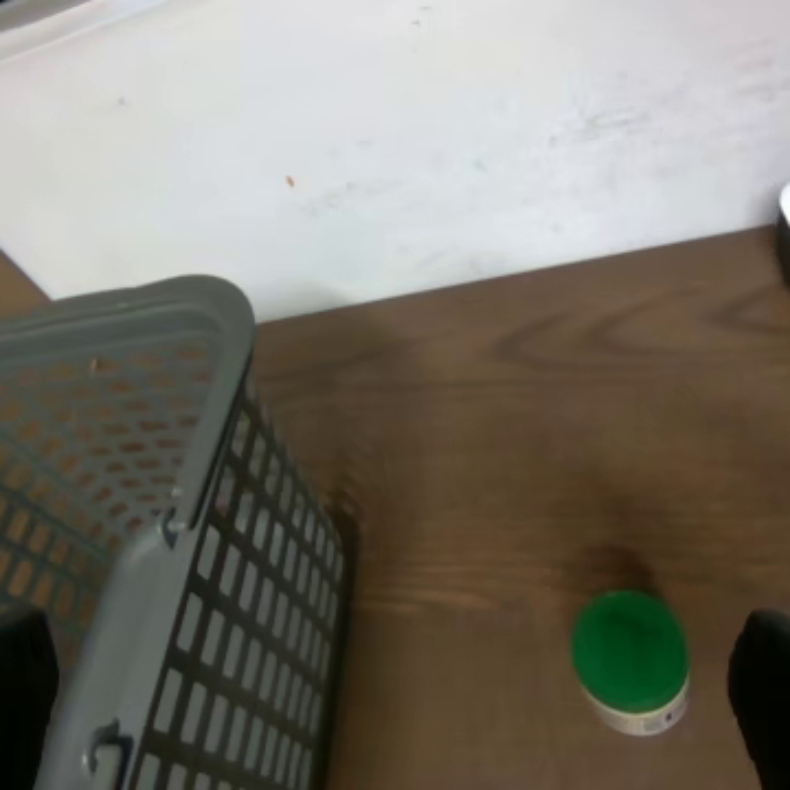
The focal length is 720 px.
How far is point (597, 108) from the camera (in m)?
0.585
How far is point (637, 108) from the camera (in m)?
0.581
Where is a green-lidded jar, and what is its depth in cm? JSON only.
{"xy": [628, 635], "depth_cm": 41.6}
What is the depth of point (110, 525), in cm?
62.9
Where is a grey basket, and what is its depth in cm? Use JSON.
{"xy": [62, 475], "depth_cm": 57.8}
